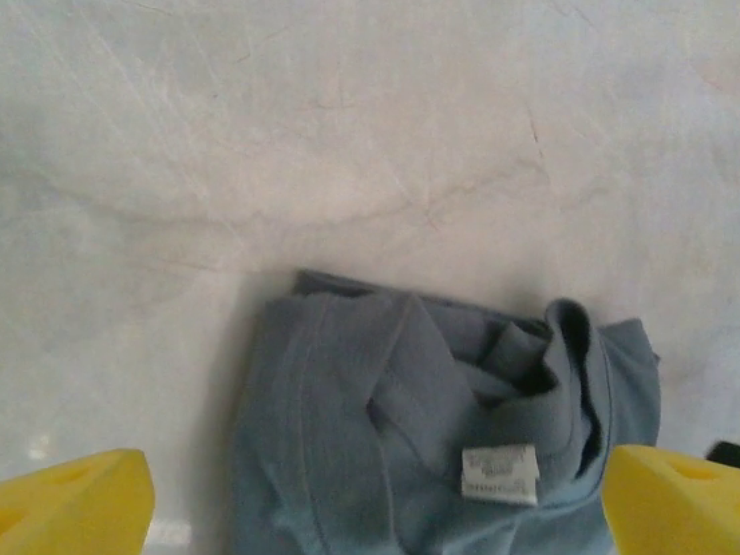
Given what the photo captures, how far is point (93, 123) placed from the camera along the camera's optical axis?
13.1cm

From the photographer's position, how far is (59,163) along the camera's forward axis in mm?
128

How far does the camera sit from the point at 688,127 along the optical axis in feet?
1.005

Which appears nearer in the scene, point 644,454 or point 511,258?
point 644,454

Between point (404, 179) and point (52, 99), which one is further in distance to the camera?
point (404, 179)

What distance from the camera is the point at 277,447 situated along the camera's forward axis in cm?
15.5

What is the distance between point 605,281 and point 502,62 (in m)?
0.139

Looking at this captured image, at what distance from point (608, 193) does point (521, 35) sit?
0.101 meters

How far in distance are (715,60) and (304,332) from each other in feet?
1.012

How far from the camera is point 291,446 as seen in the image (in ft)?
0.506

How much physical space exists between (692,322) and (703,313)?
0.63 inches

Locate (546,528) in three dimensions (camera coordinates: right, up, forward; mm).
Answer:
(83, -118, 245)

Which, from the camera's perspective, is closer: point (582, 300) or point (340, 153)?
point (340, 153)

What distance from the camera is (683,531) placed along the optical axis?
2.82 inches

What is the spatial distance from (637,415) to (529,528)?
0.240 ft

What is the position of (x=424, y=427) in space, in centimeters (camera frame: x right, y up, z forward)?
(1.8, -5.0, 17.6)

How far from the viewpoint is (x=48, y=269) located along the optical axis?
131 millimetres

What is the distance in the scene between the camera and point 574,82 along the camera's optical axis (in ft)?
0.777

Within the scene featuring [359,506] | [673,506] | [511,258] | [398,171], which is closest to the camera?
[673,506]

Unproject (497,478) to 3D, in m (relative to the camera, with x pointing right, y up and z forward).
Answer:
(0.043, -0.068, 0.177)

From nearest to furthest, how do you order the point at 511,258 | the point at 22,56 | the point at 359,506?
the point at 22,56, the point at 359,506, the point at 511,258

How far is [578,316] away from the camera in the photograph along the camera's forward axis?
223 millimetres

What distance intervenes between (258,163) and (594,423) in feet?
0.530
